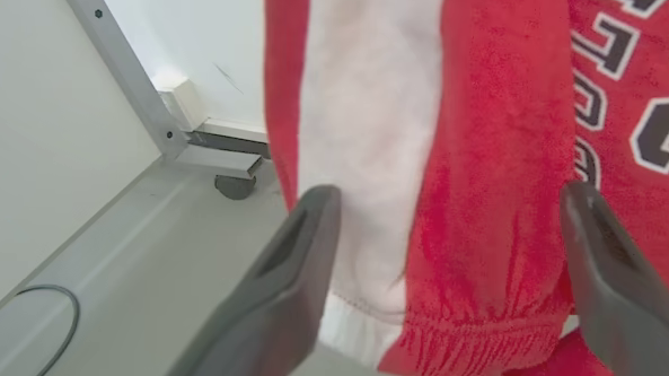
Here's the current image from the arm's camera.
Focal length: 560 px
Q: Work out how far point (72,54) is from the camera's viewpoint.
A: 91.8 cm
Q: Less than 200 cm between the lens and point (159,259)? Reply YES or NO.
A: YES
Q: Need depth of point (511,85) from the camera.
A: 11.5 cm
